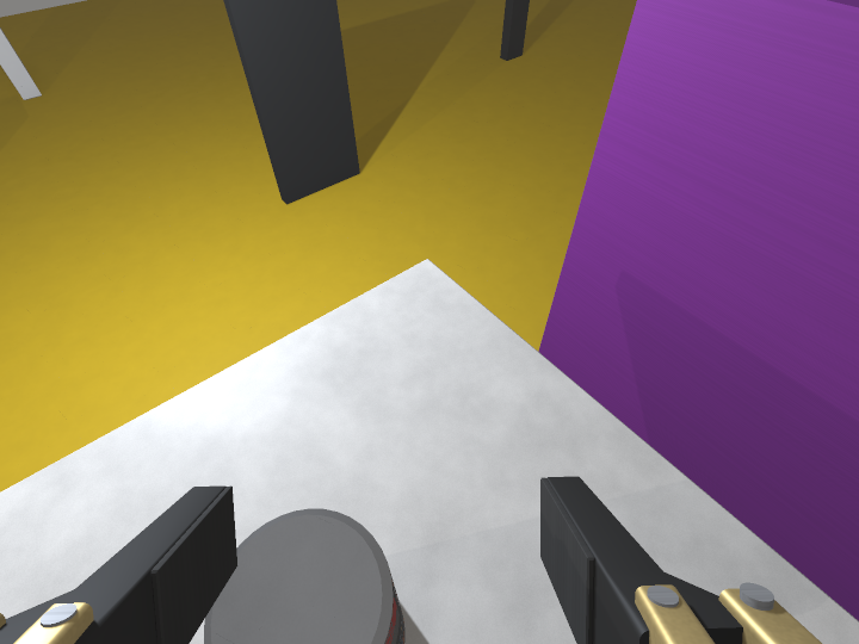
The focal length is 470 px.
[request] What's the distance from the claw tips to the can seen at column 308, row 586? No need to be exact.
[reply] approx 9 cm
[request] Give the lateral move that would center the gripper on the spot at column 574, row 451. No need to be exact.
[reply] Approximately 12 cm right.
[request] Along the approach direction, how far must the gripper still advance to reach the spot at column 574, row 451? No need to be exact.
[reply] It's 21 cm.
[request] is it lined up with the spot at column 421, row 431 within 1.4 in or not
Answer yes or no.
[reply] no
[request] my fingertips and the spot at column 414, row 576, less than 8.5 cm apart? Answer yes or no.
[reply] no
